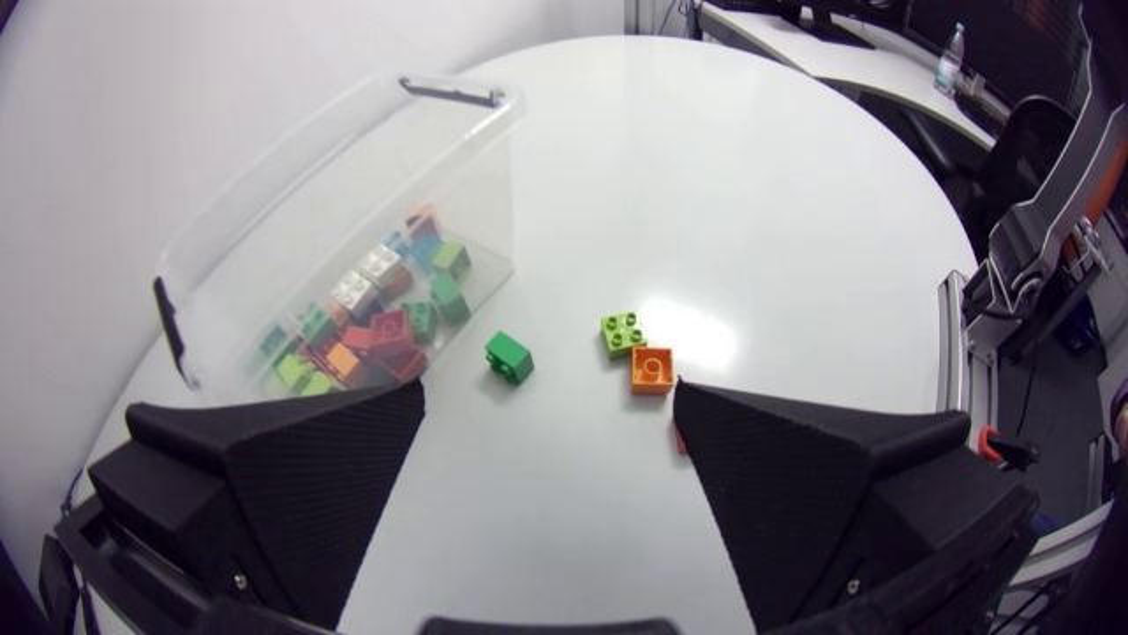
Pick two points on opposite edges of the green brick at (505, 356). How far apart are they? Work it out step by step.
Physical span ≈ 4.2 cm
Edge pixels: (487, 342), (529, 374)
Span in pixels = √((529 − 487)² + (374 − 342)²) = 53 px
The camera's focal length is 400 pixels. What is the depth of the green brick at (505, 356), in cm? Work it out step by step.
Distance = focal length × physical span ÷ span in pixels = 400 × 4.2 ÷ 53 = 31.7 cm
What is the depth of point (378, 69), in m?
0.570
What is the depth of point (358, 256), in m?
0.190
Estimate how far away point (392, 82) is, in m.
0.319
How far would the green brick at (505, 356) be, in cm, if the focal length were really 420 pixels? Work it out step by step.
Distance = focal length × physical span ÷ span in pixels = 420 × 4.2 ÷ 53 = 33.3 cm
